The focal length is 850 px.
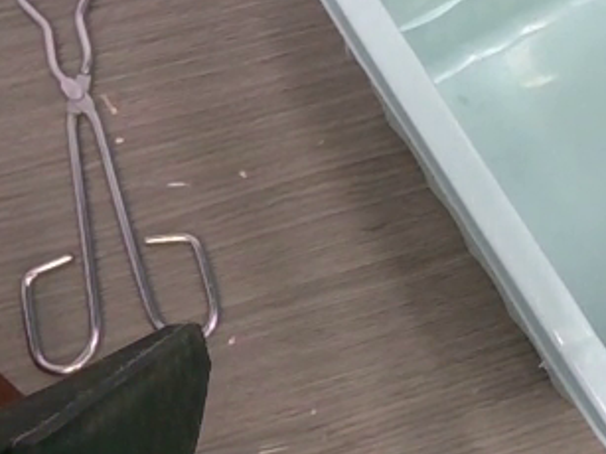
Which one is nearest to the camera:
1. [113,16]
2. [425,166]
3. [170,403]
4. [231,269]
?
[170,403]

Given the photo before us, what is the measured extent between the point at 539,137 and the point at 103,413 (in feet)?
0.98

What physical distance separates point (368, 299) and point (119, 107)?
13.9 cm

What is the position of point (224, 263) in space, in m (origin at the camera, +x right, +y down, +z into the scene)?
(-0.032, 0.016, 0.377)

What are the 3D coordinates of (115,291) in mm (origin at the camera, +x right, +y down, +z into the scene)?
(-76, 27, 378)

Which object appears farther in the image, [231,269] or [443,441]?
[231,269]

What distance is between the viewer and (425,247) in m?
0.37

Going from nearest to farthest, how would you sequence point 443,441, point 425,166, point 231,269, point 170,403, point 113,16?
point 170,403, point 425,166, point 443,441, point 231,269, point 113,16

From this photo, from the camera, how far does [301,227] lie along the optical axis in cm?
37.8

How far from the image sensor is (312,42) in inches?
15.67

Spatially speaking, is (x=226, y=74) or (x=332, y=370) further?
(x=226, y=74)

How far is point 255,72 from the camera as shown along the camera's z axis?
39.7 cm

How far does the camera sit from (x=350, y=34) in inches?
9.59

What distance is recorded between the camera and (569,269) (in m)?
0.36

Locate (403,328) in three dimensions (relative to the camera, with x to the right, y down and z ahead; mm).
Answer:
(44, 44, 363)

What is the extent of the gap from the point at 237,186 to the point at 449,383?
0.412 ft

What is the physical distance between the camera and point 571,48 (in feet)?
1.26

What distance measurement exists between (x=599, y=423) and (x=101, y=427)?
0.14 metres

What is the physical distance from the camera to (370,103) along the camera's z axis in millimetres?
389

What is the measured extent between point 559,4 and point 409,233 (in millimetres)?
130

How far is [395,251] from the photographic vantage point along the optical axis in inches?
14.62
